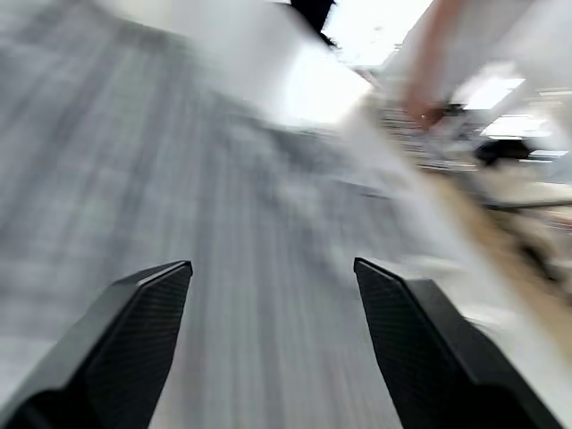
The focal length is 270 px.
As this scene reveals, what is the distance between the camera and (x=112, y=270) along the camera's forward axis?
0.447 ft

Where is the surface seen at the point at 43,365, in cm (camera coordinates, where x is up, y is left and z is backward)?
(-2.5, 4.6, -5.1)

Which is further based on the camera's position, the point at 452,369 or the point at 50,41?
the point at 50,41

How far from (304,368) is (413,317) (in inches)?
4.22

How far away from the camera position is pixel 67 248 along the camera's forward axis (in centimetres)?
13.1

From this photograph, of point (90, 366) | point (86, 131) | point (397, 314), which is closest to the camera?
point (90, 366)

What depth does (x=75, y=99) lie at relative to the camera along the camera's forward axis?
186 mm

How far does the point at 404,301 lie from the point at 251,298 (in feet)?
0.363

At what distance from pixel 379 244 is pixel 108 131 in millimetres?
241

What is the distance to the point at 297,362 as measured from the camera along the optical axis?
0.506 ft

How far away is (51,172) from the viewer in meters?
0.147

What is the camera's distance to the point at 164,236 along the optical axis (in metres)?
0.161

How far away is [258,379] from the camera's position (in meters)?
0.139

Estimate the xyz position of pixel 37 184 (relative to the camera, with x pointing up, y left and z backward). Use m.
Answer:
(0.026, 0.128, -0.140)

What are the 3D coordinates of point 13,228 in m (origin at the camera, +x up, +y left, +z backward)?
(0.003, 0.125, -0.124)

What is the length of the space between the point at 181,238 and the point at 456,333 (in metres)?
0.148

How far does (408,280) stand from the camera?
72mm

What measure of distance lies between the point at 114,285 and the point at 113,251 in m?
0.085

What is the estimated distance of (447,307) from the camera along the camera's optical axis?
6.4cm

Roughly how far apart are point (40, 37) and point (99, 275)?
0.210 meters

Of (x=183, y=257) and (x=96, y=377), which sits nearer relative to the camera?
(x=96, y=377)

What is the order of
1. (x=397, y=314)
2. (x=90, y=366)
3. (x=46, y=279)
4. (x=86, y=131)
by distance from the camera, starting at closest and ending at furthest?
(x=90, y=366), (x=397, y=314), (x=46, y=279), (x=86, y=131)

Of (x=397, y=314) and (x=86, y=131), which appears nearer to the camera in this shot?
(x=397, y=314)
